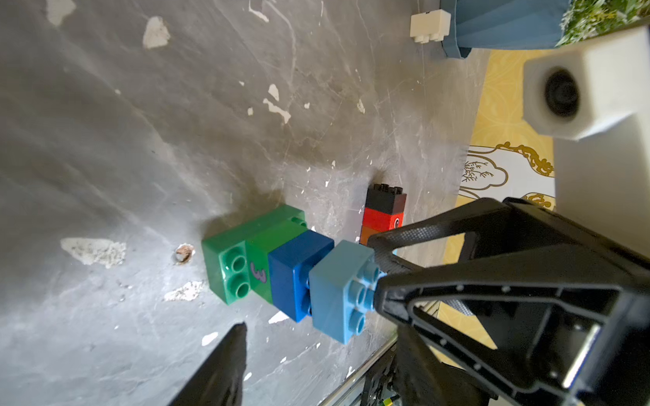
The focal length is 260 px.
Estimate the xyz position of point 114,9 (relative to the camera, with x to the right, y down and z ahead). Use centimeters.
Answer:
(-8.0, -6.9, 9.3)

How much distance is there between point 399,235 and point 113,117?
157 millimetres

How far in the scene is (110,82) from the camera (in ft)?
0.32

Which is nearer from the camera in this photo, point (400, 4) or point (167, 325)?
point (167, 325)

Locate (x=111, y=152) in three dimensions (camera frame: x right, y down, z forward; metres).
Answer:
(-0.087, -0.019, 0.103)

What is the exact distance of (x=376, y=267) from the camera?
5.17 inches

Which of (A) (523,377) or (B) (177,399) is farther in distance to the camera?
(A) (523,377)

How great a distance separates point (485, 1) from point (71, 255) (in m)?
0.43

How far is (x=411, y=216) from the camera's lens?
0.40 metres

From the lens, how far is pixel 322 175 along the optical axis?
213 mm

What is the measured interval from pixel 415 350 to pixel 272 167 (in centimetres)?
12.6

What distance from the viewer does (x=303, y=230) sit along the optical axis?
0.15 metres

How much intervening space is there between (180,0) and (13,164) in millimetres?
86

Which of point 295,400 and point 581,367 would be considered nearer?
point 581,367

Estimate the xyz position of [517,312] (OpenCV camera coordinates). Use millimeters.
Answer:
(88, 47, 124)

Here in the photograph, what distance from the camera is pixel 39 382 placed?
101 millimetres

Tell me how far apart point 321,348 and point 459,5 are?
1.355 feet

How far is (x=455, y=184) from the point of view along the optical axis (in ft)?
1.92

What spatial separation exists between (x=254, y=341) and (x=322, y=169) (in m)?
0.13

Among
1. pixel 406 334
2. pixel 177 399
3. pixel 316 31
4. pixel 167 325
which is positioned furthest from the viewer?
pixel 316 31

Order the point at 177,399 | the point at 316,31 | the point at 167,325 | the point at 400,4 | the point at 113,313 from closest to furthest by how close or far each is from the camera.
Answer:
the point at 177,399 < the point at 113,313 < the point at 167,325 < the point at 316,31 < the point at 400,4

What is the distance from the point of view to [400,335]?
3.65 inches

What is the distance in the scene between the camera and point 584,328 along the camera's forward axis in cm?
10.6
